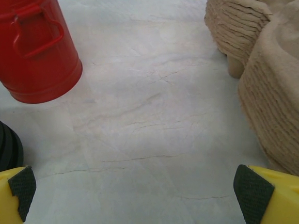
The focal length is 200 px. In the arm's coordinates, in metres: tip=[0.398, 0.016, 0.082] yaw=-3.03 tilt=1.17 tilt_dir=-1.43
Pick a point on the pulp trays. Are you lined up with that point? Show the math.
Pulp trays: at (273, 95)
Going straight down, the gripper lands at: (141, 212)
Gap right in the picture ≈ 0.078 m
Gap up in the picture ≈ 0.041 m
Picture right, in the arm's axes = (cos(yaw), sin(yaw)) = (cos(-3.03), sin(-3.03)) = (-0.994, -0.111)
Picture up, in the arm's axes = (-sin(yaw), cos(yaw)) = (0.111, -0.994)
Move = gap right × picture right + gap up × picture up = 0.078 × (-0.994, -0.111) + 0.041 × (0.111, -0.994) = (-0.073, -0.049) m
Target = tip + move = (0.398, 0.016) + (-0.073, -0.049) = (0.325, -0.033) m
Distance to move = √((-0.073)² + (-0.049)²) = 0.088 m
Lined up (within 0.02 m)? 0.088 ≥ 0.02, so no
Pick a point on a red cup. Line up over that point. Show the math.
Red cup: at (25, 43)
Going straight down, the gripper lands at: (141, 212)
Gap right in the picture ≈ -0.088 m
Gap up in the picture ≈ 0.111 m
Picture right, in the arm's axes = (cos(yaw), sin(yaw)) = (cos(-3.03), sin(-3.03)) = (-0.994, -0.111)
Picture up, in the arm's axes = (-sin(yaw), cos(yaw)) = (0.111, -0.994)
Move = gap right × picture right + gap up × picture up = -0.088 × (-0.994, -0.111) + 0.111 × (0.111, -0.994) = (0.100, -0.101) m
Target = tip + move = (0.398, 0.016) + (0.100, -0.101) = (0.498, -0.085) m
Distance to move = √(0.100² + (-0.101)²) = 0.142 m
Lined up already (within 0.02 m)? 0.142 ≥ 0.02, so no
